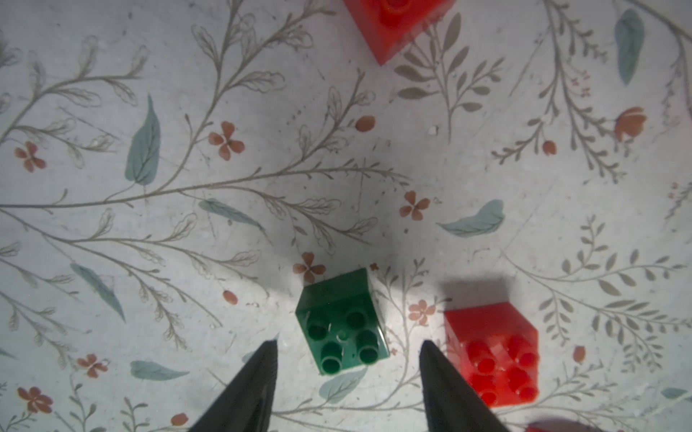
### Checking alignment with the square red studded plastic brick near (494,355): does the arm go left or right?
Right.

